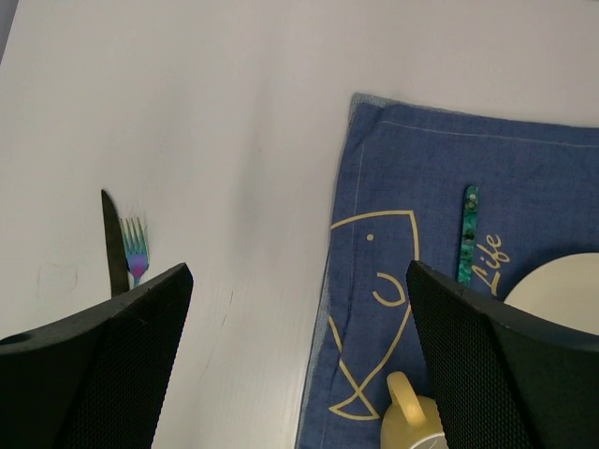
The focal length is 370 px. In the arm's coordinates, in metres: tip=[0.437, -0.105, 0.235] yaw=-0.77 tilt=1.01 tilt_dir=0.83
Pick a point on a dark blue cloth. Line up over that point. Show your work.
Dark blue cloth: at (410, 161)
Going straight down, the gripper lands at: (311, 272)
Offset right in the image ≈ 0.102 m
Offset up in the image ≈ 0.110 m
Image right, in the arm's axes = (cos(yaw), sin(yaw)) = (cos(-0.77), sin(-0.77)) = (0.718, -0.696)
Image up, in the arm's axes = (-sin(yaw), cos(yaw)) = (0.696, 0.718)
Move = offset right * image right + offset up * image up = 0.102 * (0.718, -0.696) + 0.110 * (0.696, 0.718) = (0.150, 0.008) m
Target = tip + move = (0.437, -0.105) + (0.150, 0.008) = (0.587, -0.097) m
Distance to move = sqrt(0.150^2 + 0.008^2) = 0.150 m
Already lined up (within 0.02 m)? 0.150 >= 0.02, so no
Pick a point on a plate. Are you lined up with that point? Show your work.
Plate: at (558, 294)
Going straight down, the gripper lands at: (311, 272)
Offset right in the image ≈ 0.237 m
Offset up in the image ≈ -0.024 m
Image right, in the arm's axes = (cos(yaw), sin(yaw)) = (cos(-0.77), sin(-0.77)) = (0.718, -0.696)
Image up, in the arm's axes = (-sin(yaw), cos(yaw)) = (0.696, 0.718)
Move = offset right * image right + offset up * image up = 0.237 * (0.718, -0.696) + (-0.024) * (0.696, 0.718) = (0.153, -0.182) m
Target = tip + move = (0.437, -0.105) + (0.153, -0.182) = (0.590, -0.287) m
Distance to move = sqrt(0.153^2 + (-0.182)^2) = 0.238 m
Lined up (within 0.02 m)? 0.238 >= 0.02, so no
